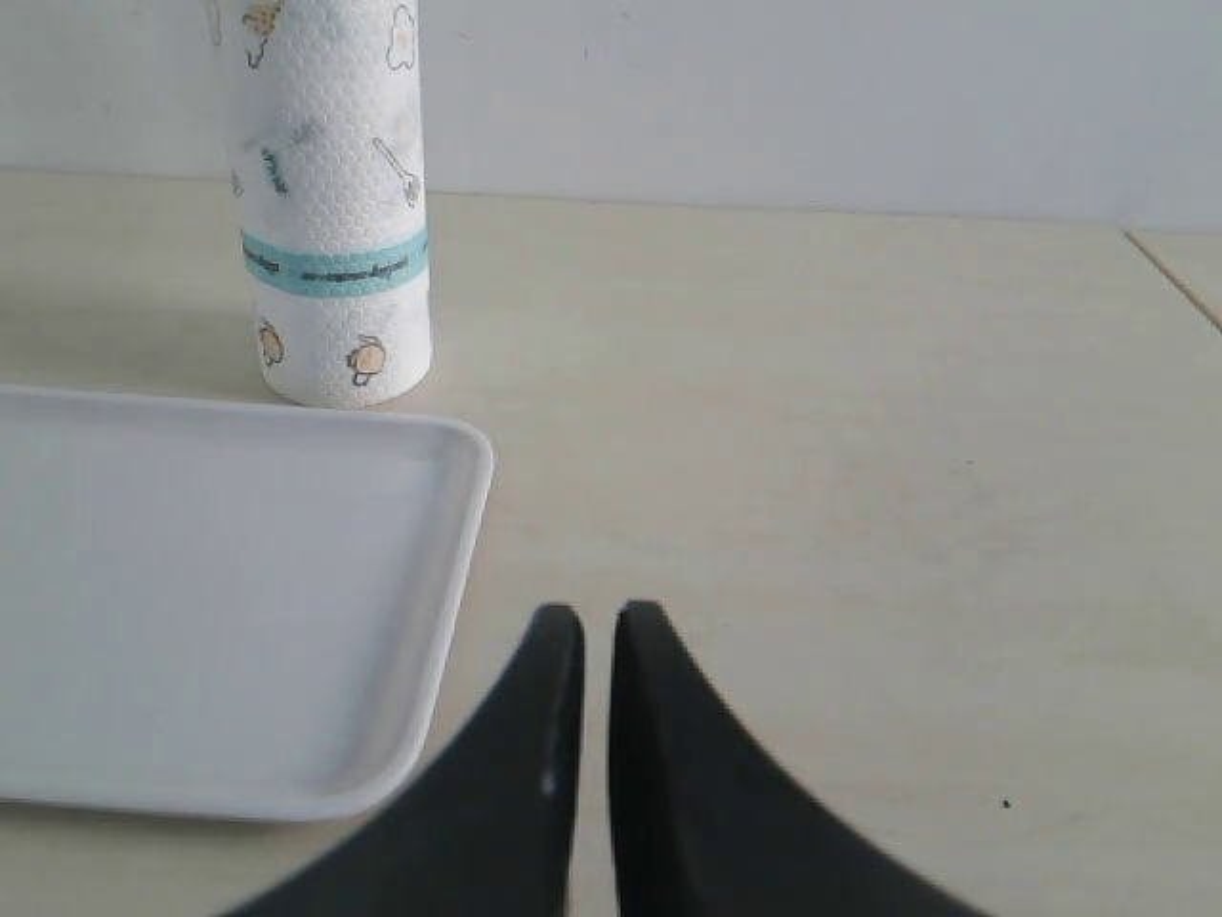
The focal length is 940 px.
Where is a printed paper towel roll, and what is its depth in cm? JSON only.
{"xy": [319, 75], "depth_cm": 36.3}
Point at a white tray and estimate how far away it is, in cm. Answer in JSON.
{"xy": [231, 577], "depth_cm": 35.5}
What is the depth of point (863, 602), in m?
0.359
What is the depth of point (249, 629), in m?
0.335
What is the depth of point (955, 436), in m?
0.451
